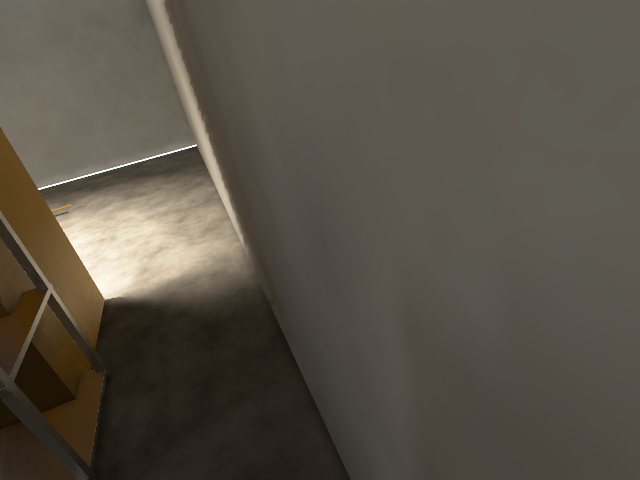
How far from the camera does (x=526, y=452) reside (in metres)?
0.25

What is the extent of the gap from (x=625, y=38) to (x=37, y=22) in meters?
6.75

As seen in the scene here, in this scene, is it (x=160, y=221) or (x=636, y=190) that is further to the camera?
(x=160, y=221)

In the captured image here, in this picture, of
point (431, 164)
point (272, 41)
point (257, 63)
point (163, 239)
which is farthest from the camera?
point (163, 239)

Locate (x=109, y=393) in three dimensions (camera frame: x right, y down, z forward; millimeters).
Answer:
(-1084, 790, 1955)

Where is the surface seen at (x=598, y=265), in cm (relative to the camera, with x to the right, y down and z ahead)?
(11.2, 1.0, 15.3)

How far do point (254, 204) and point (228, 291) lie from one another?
1.43 meters

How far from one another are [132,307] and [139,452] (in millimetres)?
1164

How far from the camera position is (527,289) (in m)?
0.20

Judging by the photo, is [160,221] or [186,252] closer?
[186,252]

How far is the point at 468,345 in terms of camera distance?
10.66 inches

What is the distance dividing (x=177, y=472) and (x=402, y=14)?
1.80 meters

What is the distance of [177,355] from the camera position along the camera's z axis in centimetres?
210.3

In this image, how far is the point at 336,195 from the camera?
1.414 feet

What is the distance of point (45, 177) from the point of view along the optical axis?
225.13 inches

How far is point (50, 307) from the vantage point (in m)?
1.76

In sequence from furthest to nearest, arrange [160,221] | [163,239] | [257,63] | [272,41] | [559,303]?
[160,221]
[163,239]
[257,63]
[272,41]
[559,303]

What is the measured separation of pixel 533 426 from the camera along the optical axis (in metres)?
0.23

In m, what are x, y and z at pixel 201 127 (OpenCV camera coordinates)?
(-0.866, -0.822, 2.775)

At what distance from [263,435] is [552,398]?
1614 millimetres

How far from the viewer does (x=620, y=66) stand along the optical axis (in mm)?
122

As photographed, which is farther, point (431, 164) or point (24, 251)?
point (24, 251)

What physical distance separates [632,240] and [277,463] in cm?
162.9
